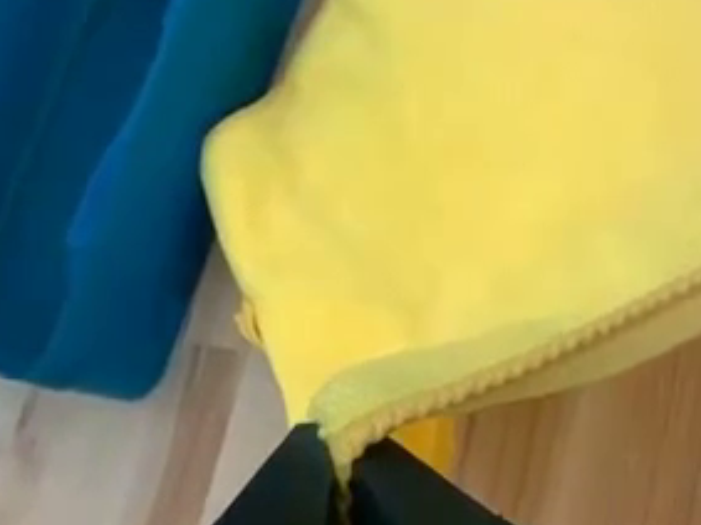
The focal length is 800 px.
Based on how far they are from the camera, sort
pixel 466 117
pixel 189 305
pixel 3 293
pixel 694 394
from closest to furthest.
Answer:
pixel 694 394, pixel 466 117, pixel 189 305, pixel 3 293

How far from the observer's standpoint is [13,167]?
45.5 cm

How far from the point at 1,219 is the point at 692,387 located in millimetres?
372

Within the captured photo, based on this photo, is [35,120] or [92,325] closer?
[92,325]

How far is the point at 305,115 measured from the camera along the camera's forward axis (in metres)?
0.332

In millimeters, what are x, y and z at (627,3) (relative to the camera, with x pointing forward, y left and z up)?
(288, -91, 86)

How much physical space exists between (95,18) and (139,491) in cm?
29.0

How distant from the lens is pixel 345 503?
8.7 centimetres

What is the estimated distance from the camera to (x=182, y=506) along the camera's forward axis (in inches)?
12.16

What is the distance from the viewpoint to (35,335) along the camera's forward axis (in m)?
0.397

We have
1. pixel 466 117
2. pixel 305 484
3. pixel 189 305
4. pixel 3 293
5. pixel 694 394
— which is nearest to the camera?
pixel 305 484

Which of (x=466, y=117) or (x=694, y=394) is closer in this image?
(x=694, y=394)

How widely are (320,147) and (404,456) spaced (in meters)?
0.238

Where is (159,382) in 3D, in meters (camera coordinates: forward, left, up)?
(0.339, 0.083, -0.052)

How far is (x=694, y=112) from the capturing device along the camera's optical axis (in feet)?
0.860

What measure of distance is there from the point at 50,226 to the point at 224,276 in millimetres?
139

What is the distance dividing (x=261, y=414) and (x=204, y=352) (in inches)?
1.71

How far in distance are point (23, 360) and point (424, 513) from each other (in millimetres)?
366

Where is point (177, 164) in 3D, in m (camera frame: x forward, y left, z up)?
(0.331, 0.073, 0.041)

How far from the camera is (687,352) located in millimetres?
243

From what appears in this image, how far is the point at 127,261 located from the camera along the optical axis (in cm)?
31.4

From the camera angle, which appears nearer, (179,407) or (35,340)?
(179,407)

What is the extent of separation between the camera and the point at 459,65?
309 millimetres
